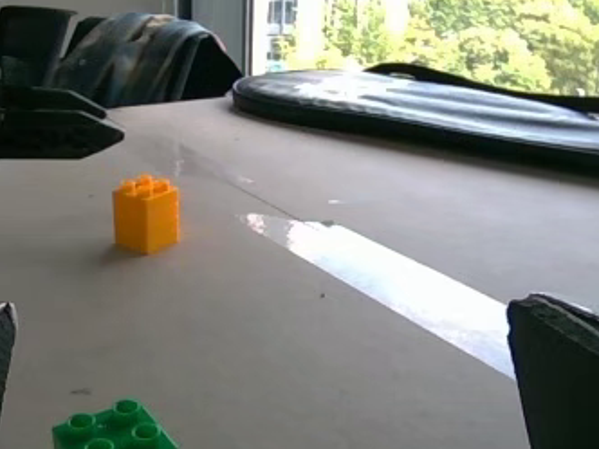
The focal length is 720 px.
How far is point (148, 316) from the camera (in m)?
0.367
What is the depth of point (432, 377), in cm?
31.5
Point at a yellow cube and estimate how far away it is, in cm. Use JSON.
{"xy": [147, 202], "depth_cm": 42.8}
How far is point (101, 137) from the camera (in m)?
0.439
